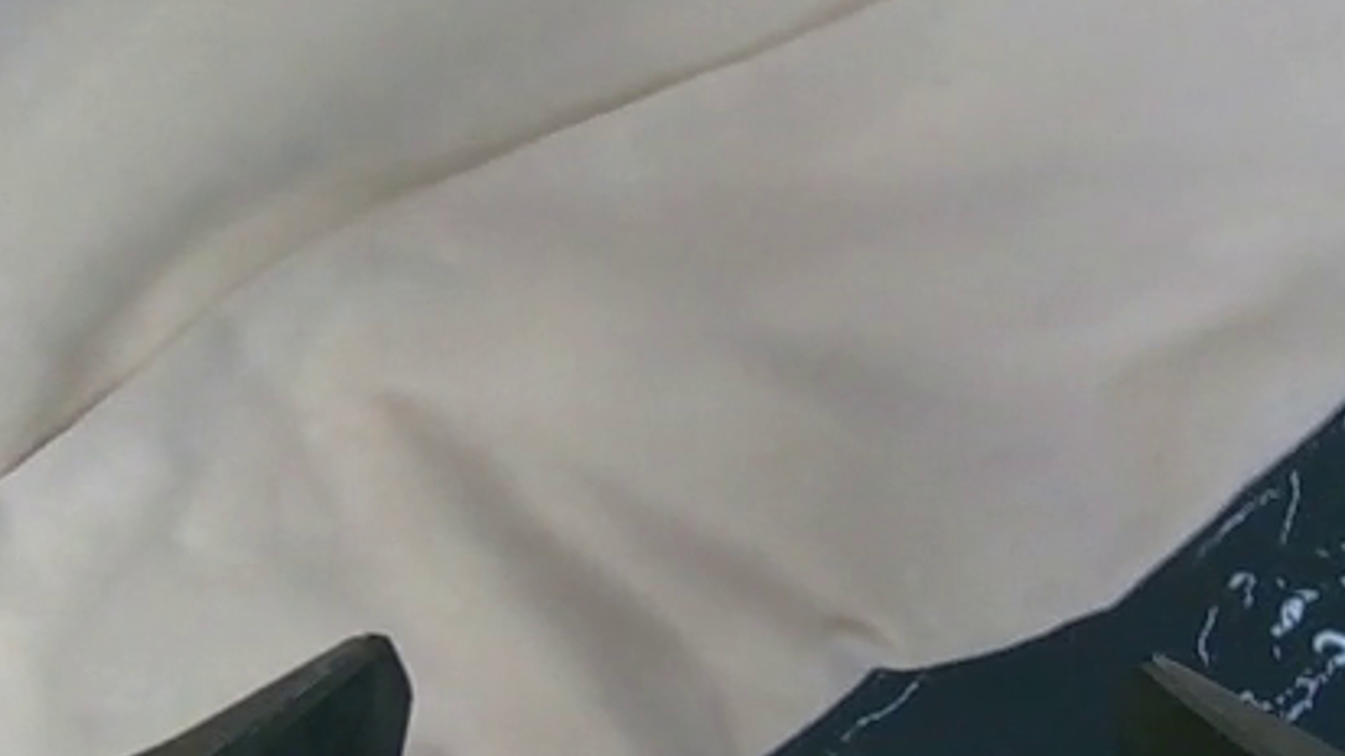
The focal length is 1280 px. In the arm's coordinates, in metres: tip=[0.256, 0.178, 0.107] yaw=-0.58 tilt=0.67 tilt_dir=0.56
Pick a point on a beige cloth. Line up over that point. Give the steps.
Beige cloth: at (672, 226)
Going straight down, the gripper lands at: (589, 495)
Offset right in the image ≈ 0.016 m
Offset up in the image ≈ 0.049 m
Image right, in the arm's axes = (cos(yaw), sin(yaw)) = (cos(-0.58), sin(-0.58)) = (0.836, -0.548)
Image up, in the arm's axes = (-sin(yaw), cos(yaw)) = (0.548, 0.836)
Move = offset right · image right + offset up · image up = 0.016 · (0.836, -0.548) + 0.049 · (0.548, 0.836) = (0.040, 0.032) m
Target = tip + move = (0.256, 0.178) + (0.040, 0.032) = (0.296, 0.210) m
Distance to move = √(0.040² + 0.032²) = 0.051 m
Lined up before moving (within 0.02 m)? 0.051 ≥ 0.02, so no
